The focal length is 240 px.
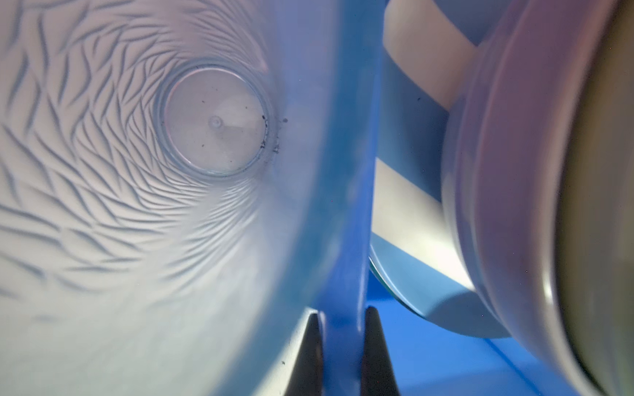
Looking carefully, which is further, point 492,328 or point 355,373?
point 492,328

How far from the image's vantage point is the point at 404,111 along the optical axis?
0.103 metres

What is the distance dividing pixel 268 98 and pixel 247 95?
12mm

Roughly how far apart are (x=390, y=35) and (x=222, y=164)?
109 mm

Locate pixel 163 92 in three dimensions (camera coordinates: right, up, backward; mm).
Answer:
(-84, 54, -135)

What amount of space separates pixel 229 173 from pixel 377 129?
93 millimetres

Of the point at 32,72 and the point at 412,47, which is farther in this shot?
the point at 32,72

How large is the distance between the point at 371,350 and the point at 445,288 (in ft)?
0.237

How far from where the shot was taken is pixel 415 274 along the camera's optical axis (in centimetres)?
12.1

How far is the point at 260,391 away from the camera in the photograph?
179 mm

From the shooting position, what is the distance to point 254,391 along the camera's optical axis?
0.178 metres

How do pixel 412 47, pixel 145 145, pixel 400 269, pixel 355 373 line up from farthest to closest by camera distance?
1. pixel 145 145
2. pixel 400 269
3. pixel 412 47
4. pixel 355 373

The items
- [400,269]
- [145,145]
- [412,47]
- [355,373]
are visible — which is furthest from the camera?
[145,145]

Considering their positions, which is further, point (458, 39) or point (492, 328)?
point (492, 328)

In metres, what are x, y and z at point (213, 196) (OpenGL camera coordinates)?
(-0.063, 0.001, -0.151)

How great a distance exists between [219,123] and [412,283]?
0.435ft

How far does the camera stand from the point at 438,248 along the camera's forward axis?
0.400ft

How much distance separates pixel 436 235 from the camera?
0.395 feet

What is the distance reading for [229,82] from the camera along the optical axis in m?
0.138

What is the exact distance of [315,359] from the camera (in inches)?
2.85

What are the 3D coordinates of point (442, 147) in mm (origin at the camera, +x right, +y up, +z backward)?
(58, 22, -110)

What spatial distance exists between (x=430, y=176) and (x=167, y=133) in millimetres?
142

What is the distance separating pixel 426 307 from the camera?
0.410ft
